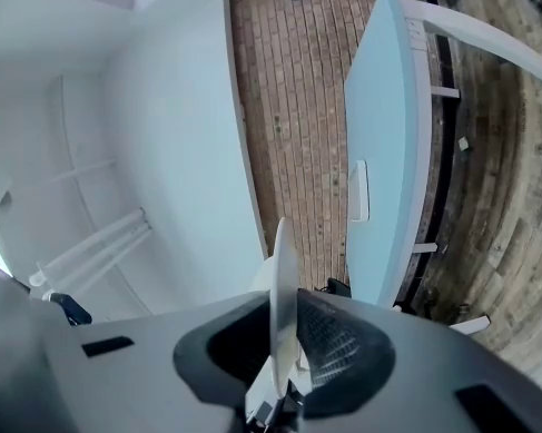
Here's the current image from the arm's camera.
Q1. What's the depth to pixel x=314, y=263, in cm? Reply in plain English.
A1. From the look of it, pixel x=314, y=263 is 144.3 cm from the camera.

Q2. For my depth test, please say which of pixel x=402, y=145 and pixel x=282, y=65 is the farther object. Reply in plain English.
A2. Of pixel x=402, y=145 and pixel x=282, y=65, the one with the larger depth is pixel x=282, y=65.

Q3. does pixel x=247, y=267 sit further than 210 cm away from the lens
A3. No

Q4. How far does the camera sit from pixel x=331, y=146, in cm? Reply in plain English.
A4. Relative to the camera, pixel x=331, y=146 sits at a depth of 98.4 cm.

